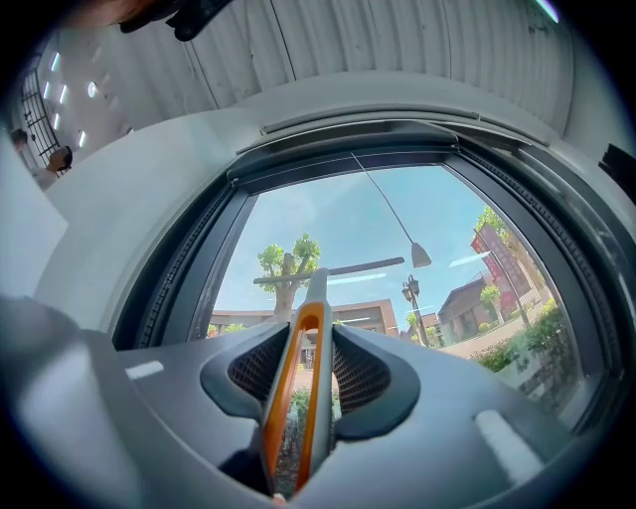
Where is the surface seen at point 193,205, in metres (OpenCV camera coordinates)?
(-0.330, -0.129, 0.338)

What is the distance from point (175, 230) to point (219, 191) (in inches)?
8.04

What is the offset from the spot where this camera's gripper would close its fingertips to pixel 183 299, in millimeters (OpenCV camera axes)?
(-248, 41, 126)

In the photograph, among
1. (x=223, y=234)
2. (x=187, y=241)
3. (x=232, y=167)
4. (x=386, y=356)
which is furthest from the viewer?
(x=232, y=167)

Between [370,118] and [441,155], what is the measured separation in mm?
297

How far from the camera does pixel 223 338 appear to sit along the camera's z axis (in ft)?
0.203

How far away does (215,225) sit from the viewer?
1.156 feet

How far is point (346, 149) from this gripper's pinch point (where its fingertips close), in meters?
0.476

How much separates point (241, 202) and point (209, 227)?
0.185 metres

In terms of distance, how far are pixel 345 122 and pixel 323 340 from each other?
67.9 centimetres

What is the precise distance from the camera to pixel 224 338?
0.062 metres

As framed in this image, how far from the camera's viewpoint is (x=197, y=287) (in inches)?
10.73

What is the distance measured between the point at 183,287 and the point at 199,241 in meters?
0.116

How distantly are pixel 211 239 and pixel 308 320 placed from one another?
0.354 m

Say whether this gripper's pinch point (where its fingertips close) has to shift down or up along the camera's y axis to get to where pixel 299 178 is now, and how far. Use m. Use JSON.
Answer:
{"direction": "up", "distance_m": 0.294}

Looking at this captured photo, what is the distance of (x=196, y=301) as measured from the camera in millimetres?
262

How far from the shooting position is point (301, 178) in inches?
18.14

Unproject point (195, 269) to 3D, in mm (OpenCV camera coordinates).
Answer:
(-257, 39, 276)

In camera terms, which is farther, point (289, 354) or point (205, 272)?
point (205, 272)

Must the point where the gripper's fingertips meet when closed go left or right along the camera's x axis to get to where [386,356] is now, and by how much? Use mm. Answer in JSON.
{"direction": "right", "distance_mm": 37}

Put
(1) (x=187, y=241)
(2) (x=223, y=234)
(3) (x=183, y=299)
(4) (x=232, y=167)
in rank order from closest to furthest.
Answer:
(3) (x=183, y=299), (1) (x=187, y=241), (2) (x=223, y=234), (4) (x=232, y=167)

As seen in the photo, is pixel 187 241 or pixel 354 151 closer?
pixel 187 241

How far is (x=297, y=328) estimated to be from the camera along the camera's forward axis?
0.317ft

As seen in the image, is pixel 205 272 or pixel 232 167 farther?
pixel 232 167

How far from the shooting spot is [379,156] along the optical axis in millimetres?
384

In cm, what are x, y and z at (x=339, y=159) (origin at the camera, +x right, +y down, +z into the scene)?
(7.5, -27.1, 39.5)

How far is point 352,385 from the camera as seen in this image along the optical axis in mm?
66
